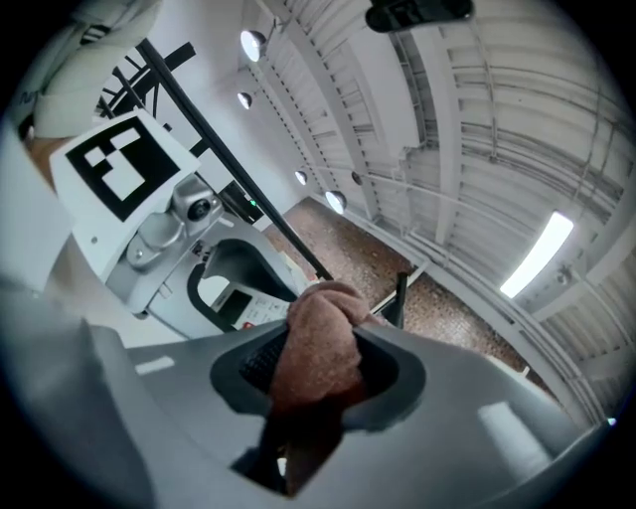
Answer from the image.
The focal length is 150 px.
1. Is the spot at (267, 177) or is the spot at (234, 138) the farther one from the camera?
the spot at (267, 177)
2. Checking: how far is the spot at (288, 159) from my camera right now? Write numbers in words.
five hundred eighteen centimetres
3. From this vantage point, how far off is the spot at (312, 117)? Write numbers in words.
three hundred eight centimetres
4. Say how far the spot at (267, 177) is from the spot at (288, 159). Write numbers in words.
one hundred five centimetres
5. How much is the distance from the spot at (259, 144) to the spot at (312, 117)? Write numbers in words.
two hundred thirty-nine centimetres
